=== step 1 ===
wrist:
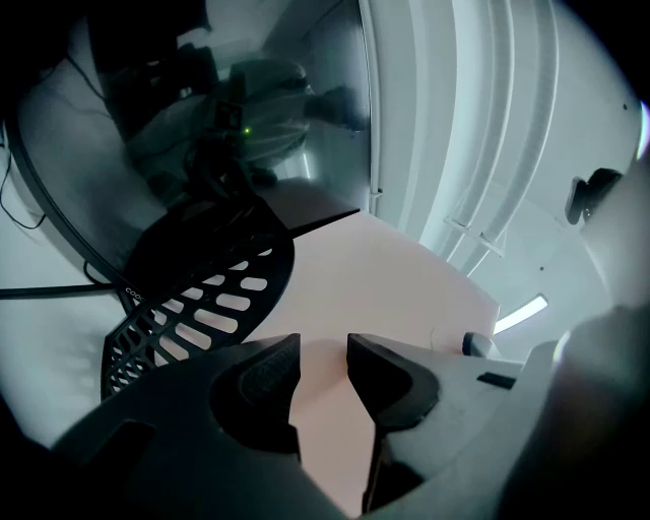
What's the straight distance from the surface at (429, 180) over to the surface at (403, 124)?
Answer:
approximately 0.381 meters
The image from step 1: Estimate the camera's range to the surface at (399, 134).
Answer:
approximately 0.583 meters
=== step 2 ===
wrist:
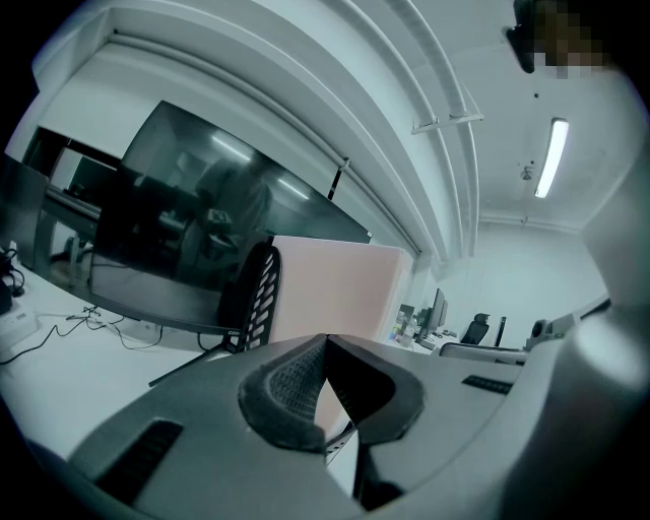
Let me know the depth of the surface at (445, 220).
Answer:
approximately 1.680 meters
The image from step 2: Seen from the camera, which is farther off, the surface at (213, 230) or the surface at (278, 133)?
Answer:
the surface at (278, 133)
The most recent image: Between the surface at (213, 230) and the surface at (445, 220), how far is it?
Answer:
approximately 2.301 meters
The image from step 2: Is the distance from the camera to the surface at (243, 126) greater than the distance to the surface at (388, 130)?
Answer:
no
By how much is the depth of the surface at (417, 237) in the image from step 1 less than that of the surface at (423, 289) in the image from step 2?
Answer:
0.767 meters
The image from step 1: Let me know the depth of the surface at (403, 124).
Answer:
approximately 0.535 meters
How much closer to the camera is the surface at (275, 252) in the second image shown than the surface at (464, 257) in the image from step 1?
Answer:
0.612 meters
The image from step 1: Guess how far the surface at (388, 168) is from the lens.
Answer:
approximately 0.754 meters
